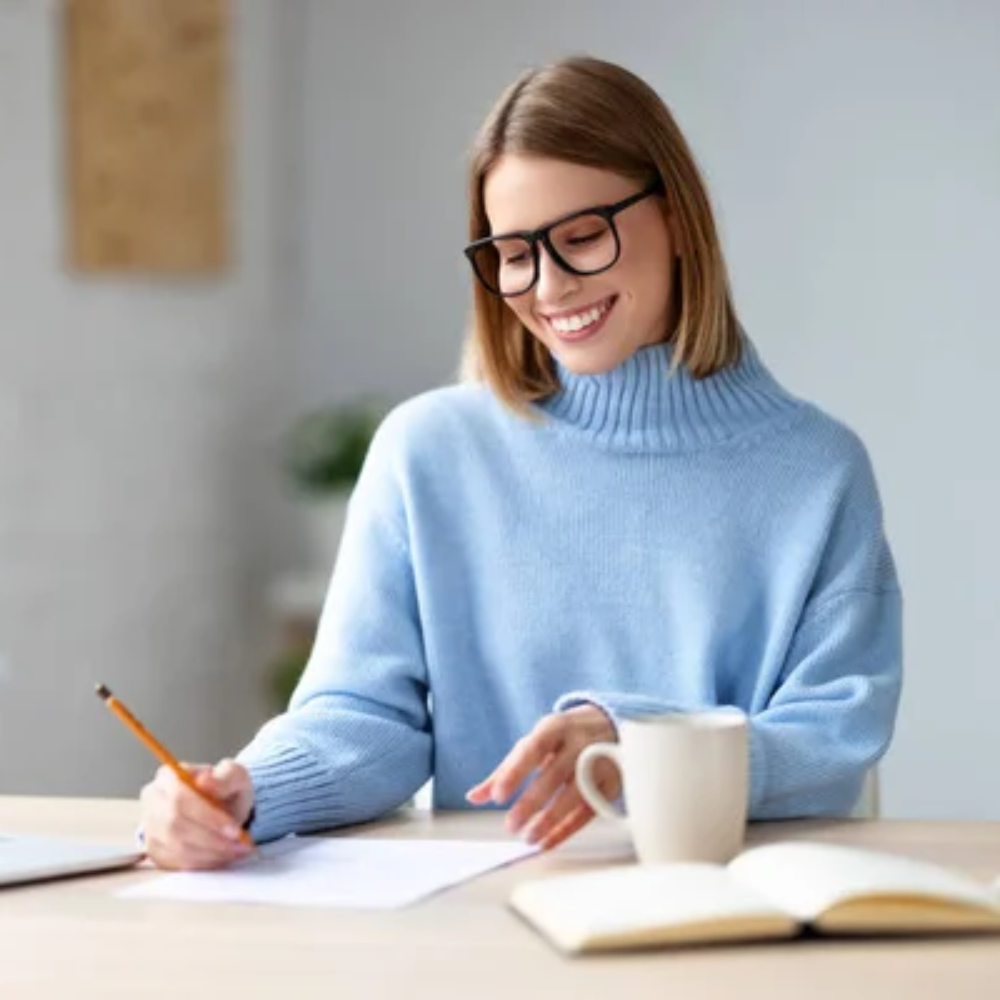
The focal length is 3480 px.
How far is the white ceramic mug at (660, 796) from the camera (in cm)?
219.2
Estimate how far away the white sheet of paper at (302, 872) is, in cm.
224.4
